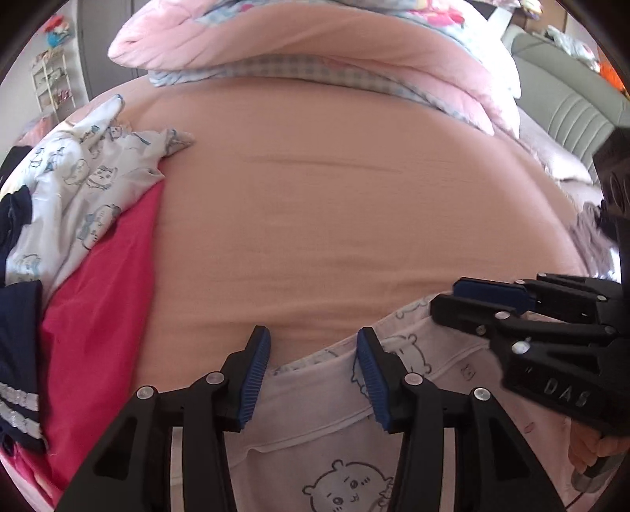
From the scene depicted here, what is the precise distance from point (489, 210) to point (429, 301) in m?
0.171

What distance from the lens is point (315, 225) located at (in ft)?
0.559

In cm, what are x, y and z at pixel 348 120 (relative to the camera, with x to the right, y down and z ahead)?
(5.0, -20.3, 28.4)

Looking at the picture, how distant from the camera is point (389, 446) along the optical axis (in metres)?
0.092

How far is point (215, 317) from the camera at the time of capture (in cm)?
12.7

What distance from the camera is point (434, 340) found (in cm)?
12.0

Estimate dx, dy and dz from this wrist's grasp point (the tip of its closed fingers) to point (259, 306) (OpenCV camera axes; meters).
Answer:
(-0.029, -0.014, 0.003)

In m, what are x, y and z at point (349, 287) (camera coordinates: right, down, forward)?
(0.023, 0.011, 0.146)

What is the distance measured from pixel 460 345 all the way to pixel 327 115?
12.40 inches

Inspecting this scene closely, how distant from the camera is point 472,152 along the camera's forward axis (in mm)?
296

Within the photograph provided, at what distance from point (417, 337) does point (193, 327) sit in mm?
124

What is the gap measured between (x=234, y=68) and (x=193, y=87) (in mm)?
100

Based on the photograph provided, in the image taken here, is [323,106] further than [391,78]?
No

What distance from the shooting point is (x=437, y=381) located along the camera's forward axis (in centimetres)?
10.9

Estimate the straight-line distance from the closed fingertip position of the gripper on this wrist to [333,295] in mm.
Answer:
25

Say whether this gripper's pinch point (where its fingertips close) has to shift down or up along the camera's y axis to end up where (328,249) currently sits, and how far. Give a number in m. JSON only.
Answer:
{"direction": "up", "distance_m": 0.048}

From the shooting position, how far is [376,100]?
1.197ft

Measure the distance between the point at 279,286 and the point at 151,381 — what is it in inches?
3.73

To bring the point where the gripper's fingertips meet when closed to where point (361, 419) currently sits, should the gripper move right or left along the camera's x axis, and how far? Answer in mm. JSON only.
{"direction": "right", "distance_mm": 24}

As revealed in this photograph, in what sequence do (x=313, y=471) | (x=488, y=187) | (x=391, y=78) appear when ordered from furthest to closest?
(x=391, y=78) → (x=488, y=187) → (x=313, y=471)

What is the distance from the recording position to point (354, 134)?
26.0cm

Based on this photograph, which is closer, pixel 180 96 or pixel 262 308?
pixel 262 308

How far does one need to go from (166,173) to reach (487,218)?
0.330 meters

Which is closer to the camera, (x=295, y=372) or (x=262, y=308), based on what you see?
(x=295, y=372)

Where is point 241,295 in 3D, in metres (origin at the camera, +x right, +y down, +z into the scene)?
(-0.041, 0.015, 0.136)

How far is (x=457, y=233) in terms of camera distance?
0.182m

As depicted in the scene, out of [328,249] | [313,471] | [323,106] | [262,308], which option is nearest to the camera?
[313,471]
